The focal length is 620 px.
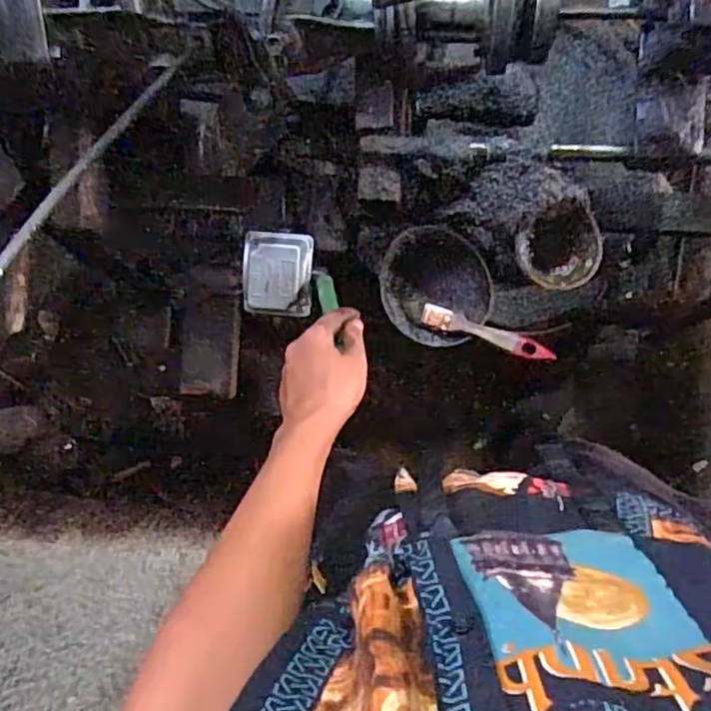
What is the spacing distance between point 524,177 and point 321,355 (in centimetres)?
25.2

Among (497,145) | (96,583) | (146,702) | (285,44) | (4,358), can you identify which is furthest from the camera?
(4,358)

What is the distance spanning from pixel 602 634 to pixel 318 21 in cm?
48.8

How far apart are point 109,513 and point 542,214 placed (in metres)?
1.118

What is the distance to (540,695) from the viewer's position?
251mm

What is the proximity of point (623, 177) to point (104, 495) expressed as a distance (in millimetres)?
1210

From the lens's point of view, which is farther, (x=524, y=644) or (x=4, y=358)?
(x=4, y=358)

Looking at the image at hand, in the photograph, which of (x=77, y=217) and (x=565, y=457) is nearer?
(x=565, y=457)

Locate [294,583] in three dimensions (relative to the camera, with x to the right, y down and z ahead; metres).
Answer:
(-0.039, 0.147, 0.401)

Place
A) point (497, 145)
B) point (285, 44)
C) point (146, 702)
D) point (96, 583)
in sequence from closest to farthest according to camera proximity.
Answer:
point (146, 702)
point (285, 44)
point (497, 145)
point (96, 583)

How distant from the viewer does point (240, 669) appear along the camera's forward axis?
13.01 inches

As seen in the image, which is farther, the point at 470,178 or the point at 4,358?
the point at 4,358

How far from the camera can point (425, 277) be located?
2.195ft

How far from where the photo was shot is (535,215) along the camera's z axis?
588mm

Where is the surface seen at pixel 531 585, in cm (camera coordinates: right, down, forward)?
(9.0, 11.7, 31.7)

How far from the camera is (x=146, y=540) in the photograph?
1220mm

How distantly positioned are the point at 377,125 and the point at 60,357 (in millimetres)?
1045

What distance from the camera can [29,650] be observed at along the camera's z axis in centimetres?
84.7

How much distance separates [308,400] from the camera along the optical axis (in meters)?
0.487

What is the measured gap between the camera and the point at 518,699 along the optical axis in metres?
0.253

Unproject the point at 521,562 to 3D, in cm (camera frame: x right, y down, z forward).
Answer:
(9.1, 11.3, 34.0)

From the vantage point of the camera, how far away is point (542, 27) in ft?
1.666

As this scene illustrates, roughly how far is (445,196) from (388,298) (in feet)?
0.395
